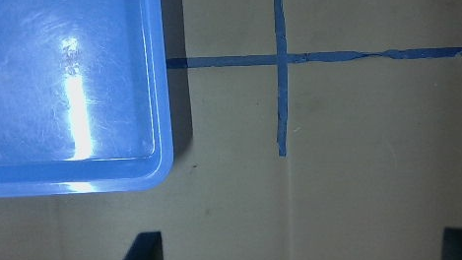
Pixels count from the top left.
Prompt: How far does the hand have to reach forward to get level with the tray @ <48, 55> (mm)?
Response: 304

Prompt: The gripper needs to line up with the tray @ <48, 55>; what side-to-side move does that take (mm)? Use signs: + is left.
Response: +230

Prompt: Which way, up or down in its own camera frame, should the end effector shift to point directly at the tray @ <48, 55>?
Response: up

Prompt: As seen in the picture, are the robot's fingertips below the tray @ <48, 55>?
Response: yes

